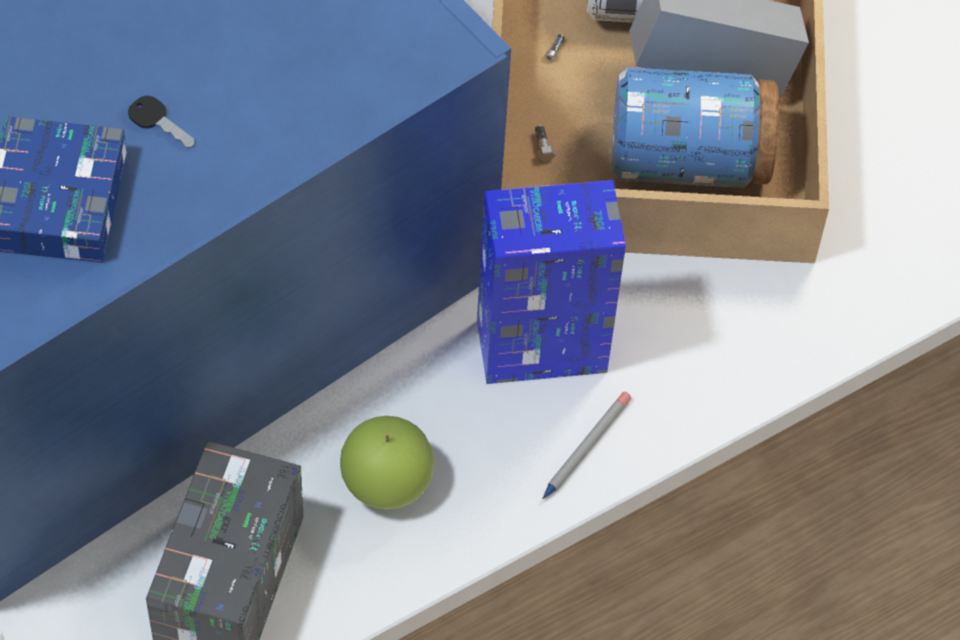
Could you work out the distance between the surface at 729,409 and the jar located at 694,128 (metres)?
Answer: 0.22
How far from the camera would you say the jar located at 694,128 is (metres)?
Answer: 2.00
Estimate the camera's range to the block located at 720,37. (Unit: metres)
Answer: 2.04
Depth of the box located at 549,281 from the viewer (metres)?
Answer: 1.86
How far is it from the block located at 720,37 over to the box located at 549,281 (metres)?
Answer: 0.30
The surface at 640,7 — depth (metres)?
Answer: 2.07
